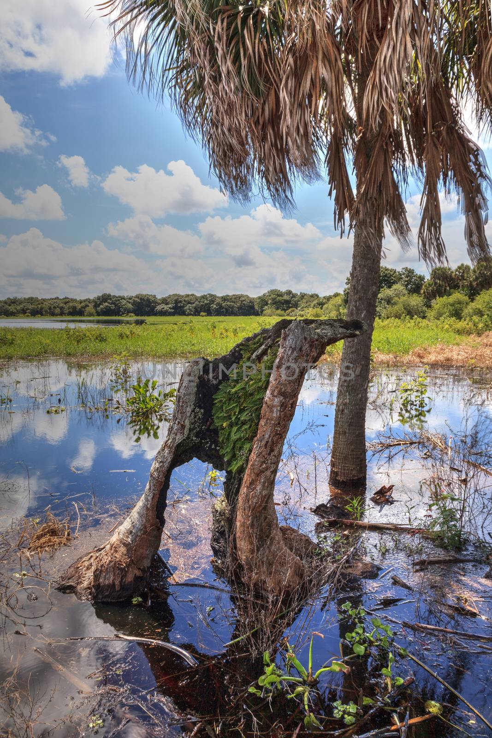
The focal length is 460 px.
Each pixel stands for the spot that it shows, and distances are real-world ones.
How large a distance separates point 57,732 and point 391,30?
590 cm

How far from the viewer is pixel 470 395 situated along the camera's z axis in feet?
38.2

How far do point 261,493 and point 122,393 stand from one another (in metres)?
9.32

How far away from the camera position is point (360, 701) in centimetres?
269

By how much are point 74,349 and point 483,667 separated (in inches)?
783

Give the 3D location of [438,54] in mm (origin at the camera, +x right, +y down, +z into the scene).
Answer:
(1750, -2859, 4160)

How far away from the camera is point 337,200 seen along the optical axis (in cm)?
556

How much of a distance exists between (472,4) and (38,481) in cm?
804

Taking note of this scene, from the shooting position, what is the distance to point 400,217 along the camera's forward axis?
17.7 feet

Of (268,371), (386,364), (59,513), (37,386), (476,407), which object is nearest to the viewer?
(268,371)

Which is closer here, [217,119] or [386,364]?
[217,119]

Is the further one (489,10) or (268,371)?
(489,10)

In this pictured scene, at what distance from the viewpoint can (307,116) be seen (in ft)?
15.7

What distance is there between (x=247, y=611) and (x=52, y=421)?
7.86 metres

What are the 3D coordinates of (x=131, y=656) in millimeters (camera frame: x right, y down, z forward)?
(-797, 2004, 3188)

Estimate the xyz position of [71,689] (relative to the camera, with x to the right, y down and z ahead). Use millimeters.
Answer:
(-1097, 2013, 2869)

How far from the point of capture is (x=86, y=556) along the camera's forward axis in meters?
4.28

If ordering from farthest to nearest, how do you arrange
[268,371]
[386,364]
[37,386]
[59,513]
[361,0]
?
[386,364] > [37,386] > [59,513] > [361,0] > [268,371]

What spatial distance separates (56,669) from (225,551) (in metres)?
1.74

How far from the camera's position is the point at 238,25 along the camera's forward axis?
16.4 ft

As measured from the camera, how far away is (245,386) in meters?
4.05

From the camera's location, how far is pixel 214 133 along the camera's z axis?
5.95m

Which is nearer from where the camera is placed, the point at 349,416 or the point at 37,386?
the point at 349,416
